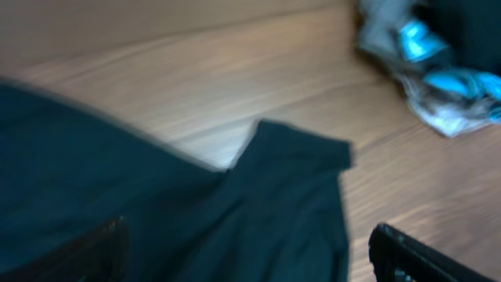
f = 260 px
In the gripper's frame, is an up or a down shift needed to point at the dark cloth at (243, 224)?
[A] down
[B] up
[A]
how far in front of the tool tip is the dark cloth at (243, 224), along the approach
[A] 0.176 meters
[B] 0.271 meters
[A]
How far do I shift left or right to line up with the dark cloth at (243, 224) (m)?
left by 0.010 meters
